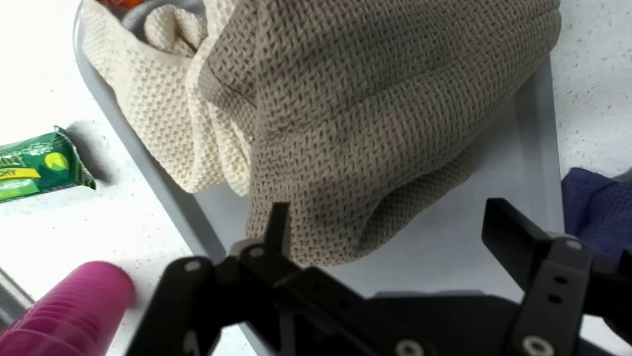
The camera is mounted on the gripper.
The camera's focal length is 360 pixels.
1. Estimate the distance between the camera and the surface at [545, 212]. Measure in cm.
30.4 cm
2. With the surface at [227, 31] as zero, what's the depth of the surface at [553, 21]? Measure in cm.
3.2 cm
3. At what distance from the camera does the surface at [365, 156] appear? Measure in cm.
16.8 cm
